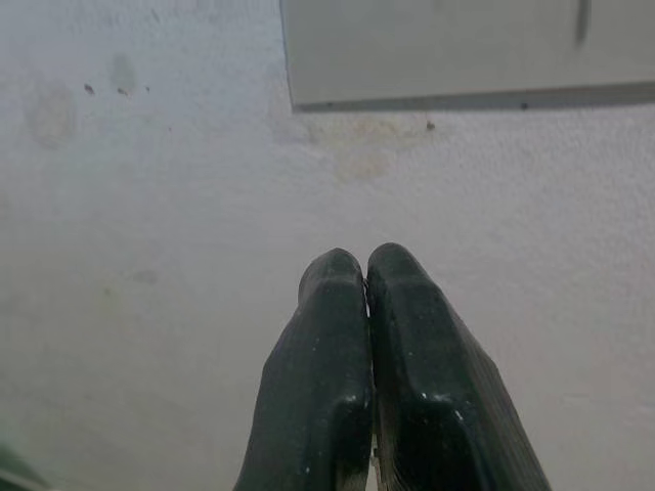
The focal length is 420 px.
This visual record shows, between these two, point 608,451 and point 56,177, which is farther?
point 56,177

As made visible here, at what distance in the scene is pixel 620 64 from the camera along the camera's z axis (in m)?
0.199

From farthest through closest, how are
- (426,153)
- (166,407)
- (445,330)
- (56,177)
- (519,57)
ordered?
(166,407) > (56,177) > (426,153) > (519,57) > (445,330)

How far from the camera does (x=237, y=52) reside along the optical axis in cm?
26.6

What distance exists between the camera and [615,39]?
7.66 inches

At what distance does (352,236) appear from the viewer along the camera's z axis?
299 mm

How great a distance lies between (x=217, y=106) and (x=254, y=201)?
71 millimetres

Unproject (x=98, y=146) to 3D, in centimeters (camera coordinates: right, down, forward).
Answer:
(-19.2, -7.9, 34.7)

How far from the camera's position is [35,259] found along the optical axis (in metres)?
0.453

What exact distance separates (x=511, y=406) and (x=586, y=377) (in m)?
0.276

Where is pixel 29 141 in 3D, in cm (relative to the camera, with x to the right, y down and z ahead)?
(-26.9, -9.0, 37.4)

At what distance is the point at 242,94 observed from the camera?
279 millimetres

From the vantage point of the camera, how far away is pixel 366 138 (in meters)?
0.262

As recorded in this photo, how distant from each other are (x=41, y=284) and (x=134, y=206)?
0.207 m

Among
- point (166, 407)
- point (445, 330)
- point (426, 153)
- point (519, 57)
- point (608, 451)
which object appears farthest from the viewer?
point (166, 407)

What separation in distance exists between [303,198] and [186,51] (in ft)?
0.413

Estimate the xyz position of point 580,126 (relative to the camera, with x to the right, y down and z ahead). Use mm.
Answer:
(133, -61, 218)

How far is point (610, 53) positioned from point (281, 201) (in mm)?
209

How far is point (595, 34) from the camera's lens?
196 millimetres

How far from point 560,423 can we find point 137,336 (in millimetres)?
407

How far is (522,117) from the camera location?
0.739 ft

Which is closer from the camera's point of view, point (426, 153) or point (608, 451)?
point (426, 153)

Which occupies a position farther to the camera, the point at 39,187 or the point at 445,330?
the point at 39,187
